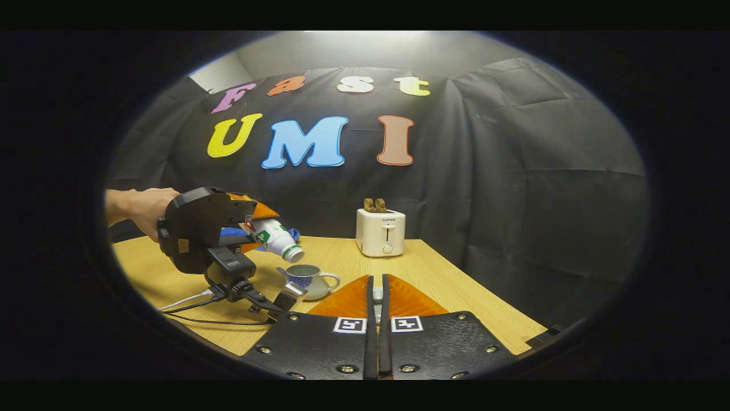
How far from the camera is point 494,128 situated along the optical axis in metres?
0.510

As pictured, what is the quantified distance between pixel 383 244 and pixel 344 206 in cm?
28.9

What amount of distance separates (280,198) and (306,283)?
54.0 centimetres

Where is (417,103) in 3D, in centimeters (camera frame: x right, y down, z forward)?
(25.2, -59.2, 70.1)

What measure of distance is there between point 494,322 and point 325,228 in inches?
26.77

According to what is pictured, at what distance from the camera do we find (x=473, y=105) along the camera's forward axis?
58.9cm

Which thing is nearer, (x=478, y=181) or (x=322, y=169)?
(x=478, y=181)

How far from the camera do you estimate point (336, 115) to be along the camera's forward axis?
68.1cm

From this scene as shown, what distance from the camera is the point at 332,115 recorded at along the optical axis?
2.230 feet

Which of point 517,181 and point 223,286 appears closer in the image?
point 223,286

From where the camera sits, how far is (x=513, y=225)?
0.431 m

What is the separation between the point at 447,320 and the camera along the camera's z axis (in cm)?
6.1

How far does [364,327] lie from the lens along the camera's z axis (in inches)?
2.45

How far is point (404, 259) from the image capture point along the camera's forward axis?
49.0 cm

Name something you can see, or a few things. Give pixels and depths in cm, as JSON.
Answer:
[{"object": "open teapot", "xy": [308, 280], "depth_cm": 26.3}, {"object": "toaster", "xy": [380, 230], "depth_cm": 48.9}, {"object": "wooden desk", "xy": [445, 279], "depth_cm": 34.4}]

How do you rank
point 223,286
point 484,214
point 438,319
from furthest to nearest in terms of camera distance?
point 484,214, point 223,286, point 438,319

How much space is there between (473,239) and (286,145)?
0.851 meters

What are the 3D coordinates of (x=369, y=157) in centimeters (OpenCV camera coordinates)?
(1.4, -24.4, 70.0)
